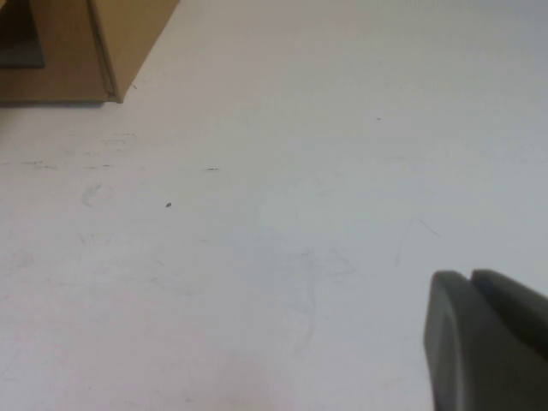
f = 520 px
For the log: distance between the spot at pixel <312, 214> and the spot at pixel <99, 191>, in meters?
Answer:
approx 0.14 m
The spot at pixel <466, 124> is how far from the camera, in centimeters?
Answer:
39 cm or so.
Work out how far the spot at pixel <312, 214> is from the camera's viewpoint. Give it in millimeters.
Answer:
That's 311 mm.
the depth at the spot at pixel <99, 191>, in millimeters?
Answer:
Depth: 330 mm.
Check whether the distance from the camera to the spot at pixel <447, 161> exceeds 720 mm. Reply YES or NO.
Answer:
NO
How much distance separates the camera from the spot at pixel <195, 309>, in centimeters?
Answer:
Around 26 cm.
